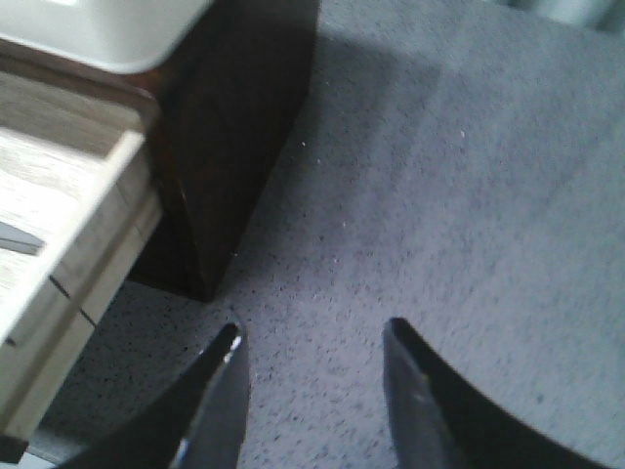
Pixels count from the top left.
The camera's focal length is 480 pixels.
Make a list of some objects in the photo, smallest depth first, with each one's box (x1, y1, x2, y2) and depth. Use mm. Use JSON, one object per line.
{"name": "white plastic tray", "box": [0, 0, 214, 73], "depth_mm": 178}
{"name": "dark brown wooden cabinet", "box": [0, 0, 319, 300], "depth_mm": 249}
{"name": "open white drawer", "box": [0, 73, 162, 446], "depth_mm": 260}

